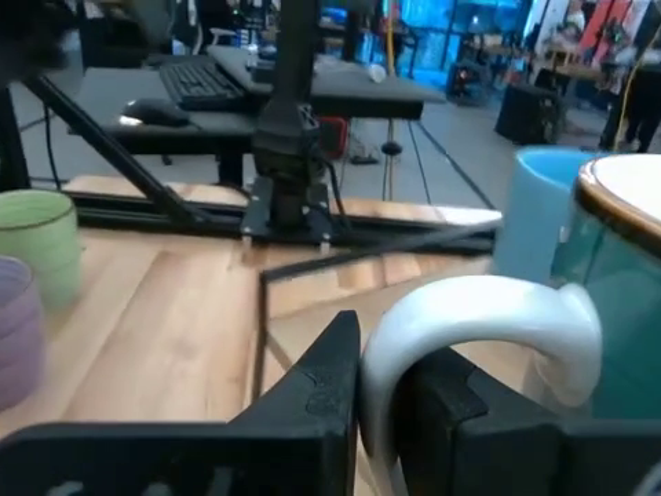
Query: How far is the surface at (636, 70) from me, looking through this camera? Answer in meters.
Result: 4.01 meters
Query: I need the actual distance from the surface at (492, 190) to the surface at (636, 70), not the on-screen one. Answer in meters.
Result: 2.13 meters
Query: Is it more than 2 meters from the camera to the surface at (419, 19)? True or false?
Result: true
Query: How much farther into the scene does the surface at (492, 190) lie than the surface at (215, 474)? Answer in meters.
Result: 3.21 meters
Query: Between the surface at (75, 248) and the surface at (563, 109), which is at greater depth?
Result: the surface at (563, 109)
